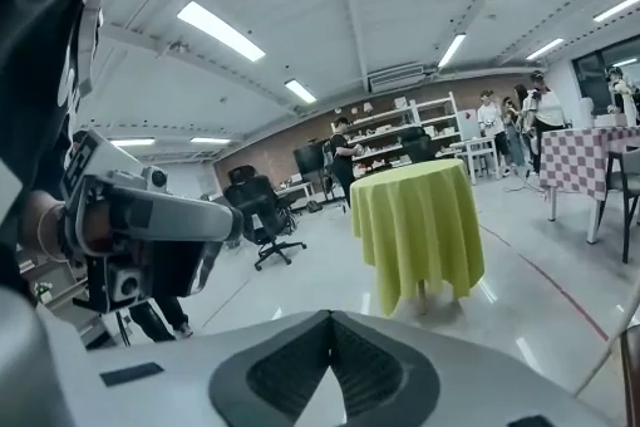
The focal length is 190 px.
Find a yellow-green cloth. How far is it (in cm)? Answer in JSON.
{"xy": [416, 224], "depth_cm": 73.6}
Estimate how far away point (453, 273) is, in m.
0.758
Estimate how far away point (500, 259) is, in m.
1.018
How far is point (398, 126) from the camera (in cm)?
415.9
